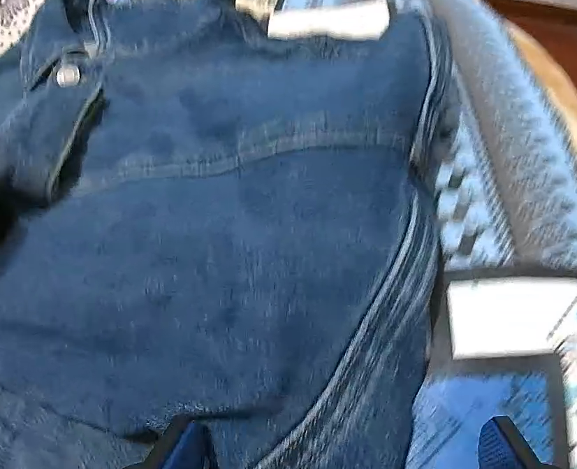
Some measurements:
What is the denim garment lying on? A blue and white patterned cloth
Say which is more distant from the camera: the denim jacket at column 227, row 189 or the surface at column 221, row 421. The denim jacket at column 227, row 189.
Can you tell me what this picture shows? A dark blue denim garment with visible seams is spread out on a blue and white patterned cloth, with dark gripper tips at the bottom edge.
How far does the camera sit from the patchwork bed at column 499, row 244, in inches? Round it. 6 inches.
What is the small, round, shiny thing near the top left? It is a metal button on the denim garment.
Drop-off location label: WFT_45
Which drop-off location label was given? The drop-off location label is WFT_45.
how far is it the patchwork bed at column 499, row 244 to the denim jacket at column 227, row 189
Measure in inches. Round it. 4 inches.
